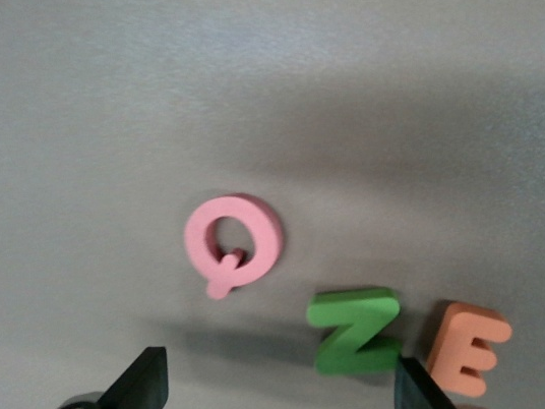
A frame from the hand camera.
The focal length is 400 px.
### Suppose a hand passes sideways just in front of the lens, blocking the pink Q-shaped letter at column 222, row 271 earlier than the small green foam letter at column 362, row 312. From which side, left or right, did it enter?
Left.

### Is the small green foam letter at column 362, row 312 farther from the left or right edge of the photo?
Left.

